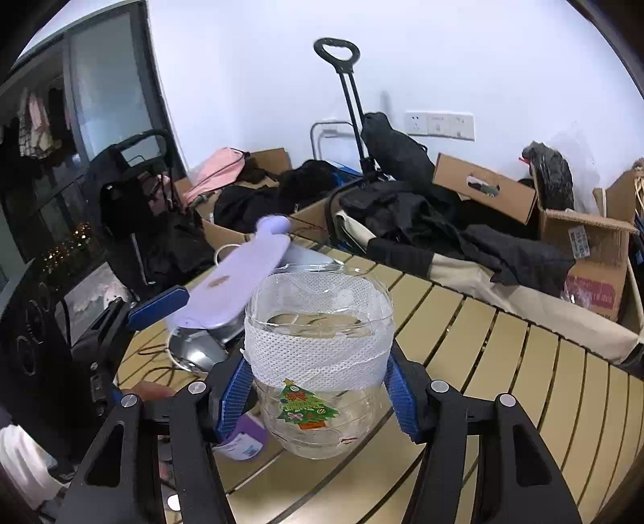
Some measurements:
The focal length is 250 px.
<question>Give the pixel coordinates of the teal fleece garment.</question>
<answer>I can't answer that: there isn't a teal fleece garment in the photo.</answer>
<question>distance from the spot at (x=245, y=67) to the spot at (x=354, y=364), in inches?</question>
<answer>62.5 in.</answer>
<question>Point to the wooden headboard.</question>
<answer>I don't see a wooden headboard.</answer>
